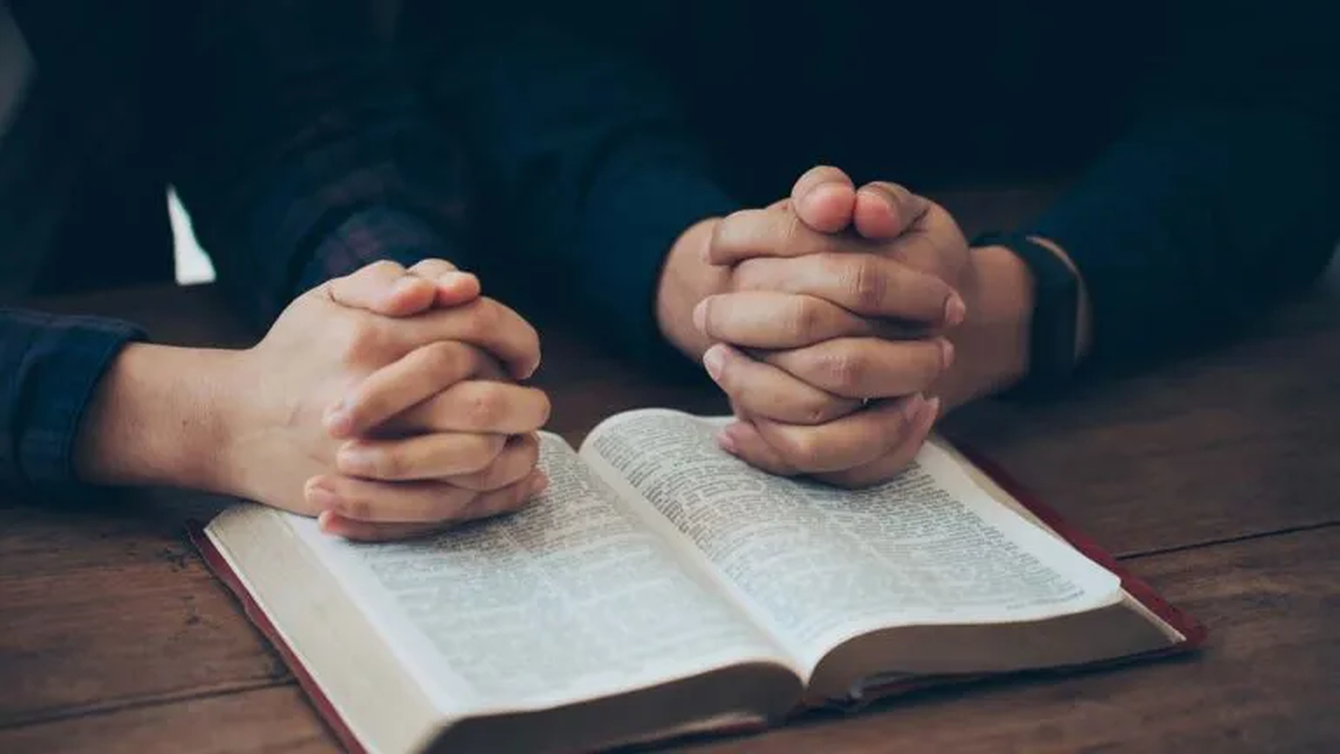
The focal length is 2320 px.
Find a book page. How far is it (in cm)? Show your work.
Pixel: (845, 541)
Endpoints: (583, 452), (1117, 599)
Apparent span = √((1117 − 583)² + (599 − 452)²) = 554 px
Physical span ≈ 19.5 cm
Distance from the camera = focal length × physical span / apparent span = 2320 × 19.5 / 554 = 81.7 cm
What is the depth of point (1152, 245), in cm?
102.0
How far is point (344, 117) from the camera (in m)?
1.024
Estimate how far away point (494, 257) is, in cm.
113.2
